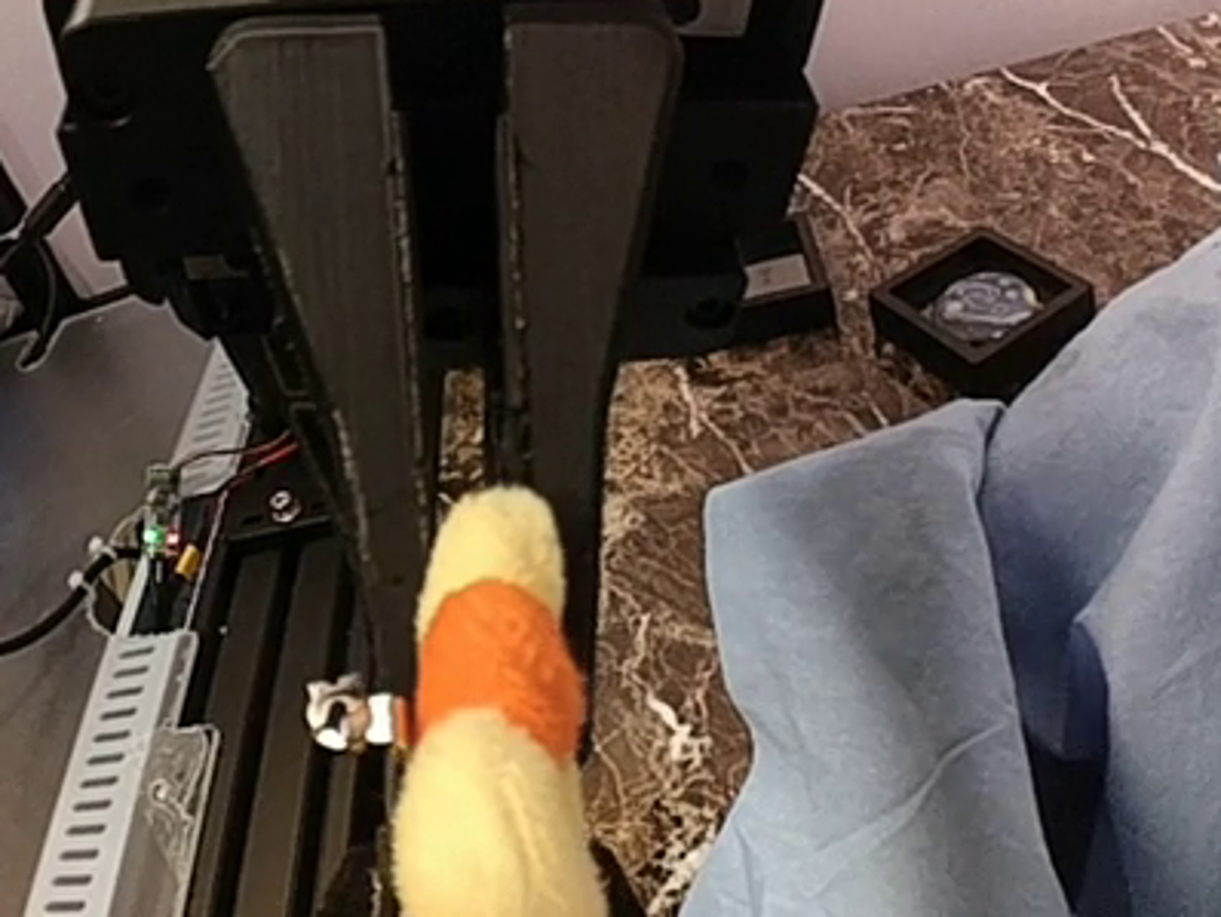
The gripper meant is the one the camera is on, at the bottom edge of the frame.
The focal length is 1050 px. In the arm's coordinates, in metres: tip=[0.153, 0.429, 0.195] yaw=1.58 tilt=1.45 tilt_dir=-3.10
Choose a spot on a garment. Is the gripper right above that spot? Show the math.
Garment: at (1201, 568)
Going straight down, the gripper lands: below the picture
Error right in the picture ≈ 0.132 m
Error up in the picture ≈ 0.078 m
Picture right, in the arm's axes = (cos(yaw), sin(yaw)) = (cos(1.58), sin(1.58)) = (-0.009, 1.000)
Picture up, in the arm's axes = (-sin(yaw), cos(yaw)) = (-1.000, -0.009)
Move = error right × picture right + error up × picture up = 0.132 × (-0.009, 1.000) + 0.078 × (-1.000, -0.009) = (-0.079, 0.131) m
Goal = tip + move = (0.153, 0.429) + (-0.079, 0.131) = (0.074, 0.560) m
Length of the move = √((-0.079)² + 0.131²) = 0.153 m
Lined up (within 0.02 m)? 0.153 ≥ 0.02, so no
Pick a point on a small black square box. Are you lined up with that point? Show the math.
Small black square box: at (983, 369)
Going straight down, the gripper lands: below the picture
Error right in the picture ≈ 0.148 m
Error up in the picture ≈ 0.253 m
Picture right, in the arm's axes = (cos(yaw), sin(yaw)) = (cos(1.58), sin(1.58)) = (-0.009, 1.000)
Picture up, in the arm's axes = (-sin(yaw), cos(yaw)) = (-1.000, -0.009)
Move = error right × picture right + error up × picture up = 0.148 × (-0.009, 1.000) + 0.253 × (-1.000, -0.009) = (-0.254, 0.146) m
Goal = tip + move = (0.153, 0.429) + (-0.254, 0.146) = (-0.101, 0.575) m
Length of the move = √((-0.254)² + 0.146²) = 0.293 m
Lined up (within 0.02 m)? 0.293 ≥ 0.02, so no
